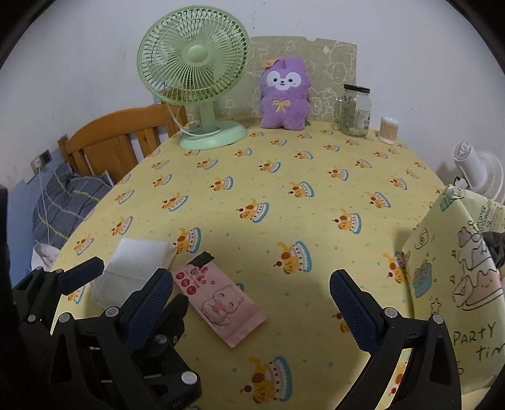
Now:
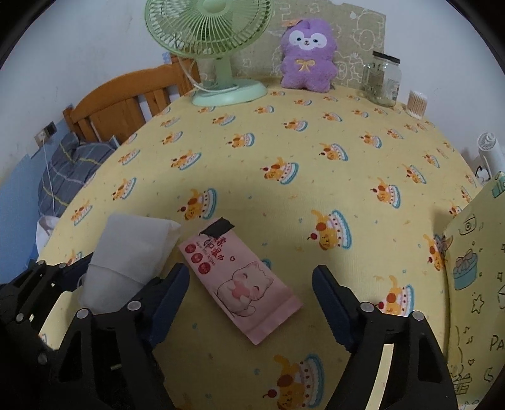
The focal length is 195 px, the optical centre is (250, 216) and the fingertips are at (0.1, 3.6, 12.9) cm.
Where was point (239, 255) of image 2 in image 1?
[218, 279]
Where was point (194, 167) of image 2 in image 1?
[182, 209]
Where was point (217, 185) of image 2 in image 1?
[201, 225]
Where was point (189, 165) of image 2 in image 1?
[177, 207]
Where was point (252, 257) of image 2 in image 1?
[228, 281]
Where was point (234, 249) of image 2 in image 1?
[214, 275]
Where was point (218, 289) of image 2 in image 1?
[202, 305]
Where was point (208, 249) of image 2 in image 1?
[194, 275]
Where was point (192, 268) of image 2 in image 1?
[181, 291]
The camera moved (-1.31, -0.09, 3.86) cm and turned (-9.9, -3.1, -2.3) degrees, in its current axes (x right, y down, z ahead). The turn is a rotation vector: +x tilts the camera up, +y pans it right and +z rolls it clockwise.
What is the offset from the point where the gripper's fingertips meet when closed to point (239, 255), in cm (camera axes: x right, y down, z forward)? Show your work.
Match in image 1: (218, 279)
Lens distortion: too large to triangulate
Estimated depth ≈ 12.7 cm
Right of the camera = (x − centre x) × depth / focal length = (239 − 250) × 12.7 / 195 = -0.7 cm
Down from the camera = (y − centre y) × depth / focal length = (255 − 216) × 12.7 / 195 = 2.5 cm
From the fingertips = (right, down, depth) − fingertips = (-0.7, 2.5, 12.7) − (0.1, 3.6, 12.9) = (-0.8, -1.1, -0.2) cm
Would the fingertips close on that exact spot? maybe
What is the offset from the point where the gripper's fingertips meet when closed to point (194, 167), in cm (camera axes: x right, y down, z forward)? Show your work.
Match in image 1: (182, 209)
Lens distortion: small
Without the rotation = (182, 209) rotated by (9.9, 3.1, 2.3) degrees = (193, 173)
Disparity in y = 173 − 167 = 6 px, too small to triangulate
Estimated depth ≈ 20.9 cm
Right of the camera ≈ -6.3 cm
Down from the camera ≈ -5.5 cm
From the fingertips = (right, down, depth) − fingertips = (-6.3, -5.5, 20.9) − (0.1, 3.6, 12.9) = (-6.4, -9.1, 8.0) cm
Would the fingertips close on that exact spot? no
